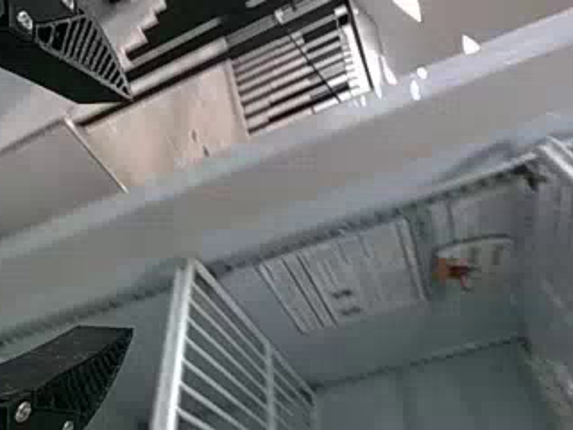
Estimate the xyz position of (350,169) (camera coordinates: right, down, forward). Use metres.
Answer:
(0.048, -0.035, 0.297)

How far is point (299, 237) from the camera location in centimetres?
34.0

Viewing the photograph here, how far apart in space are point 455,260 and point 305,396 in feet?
0.906

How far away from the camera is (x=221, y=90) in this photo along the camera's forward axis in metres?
3.038

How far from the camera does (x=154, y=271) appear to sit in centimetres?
35.6

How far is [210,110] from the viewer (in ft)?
8.171

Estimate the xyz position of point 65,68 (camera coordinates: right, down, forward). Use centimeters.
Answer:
(-8.0, -5.3, 13.6)

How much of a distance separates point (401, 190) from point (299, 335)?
22.2 centimetres

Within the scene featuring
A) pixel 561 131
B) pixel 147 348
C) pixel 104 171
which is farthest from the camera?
pixel 104 171

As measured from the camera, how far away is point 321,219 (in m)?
0.328

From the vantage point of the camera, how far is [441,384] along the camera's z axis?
1.687ft

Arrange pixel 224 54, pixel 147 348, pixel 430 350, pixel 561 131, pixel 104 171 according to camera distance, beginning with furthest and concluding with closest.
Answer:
pixel 104 171, pixel 224 54, pixel 430 350, pixel 147 348, pixel 561 131

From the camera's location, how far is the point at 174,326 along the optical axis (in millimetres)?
275

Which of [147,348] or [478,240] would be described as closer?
[478,240]

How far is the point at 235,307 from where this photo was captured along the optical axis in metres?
0.376

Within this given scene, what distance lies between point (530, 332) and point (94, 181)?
3.878ft

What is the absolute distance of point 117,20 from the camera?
2024 millimetres

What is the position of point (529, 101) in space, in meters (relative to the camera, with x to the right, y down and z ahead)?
(0.167, -0.078, 0.272)

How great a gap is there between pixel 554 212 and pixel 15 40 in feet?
1.094

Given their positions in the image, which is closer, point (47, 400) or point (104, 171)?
point (47, 400)

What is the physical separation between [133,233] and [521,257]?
359mm

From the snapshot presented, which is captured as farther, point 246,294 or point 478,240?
point 246,294

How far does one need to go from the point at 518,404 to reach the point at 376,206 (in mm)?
341
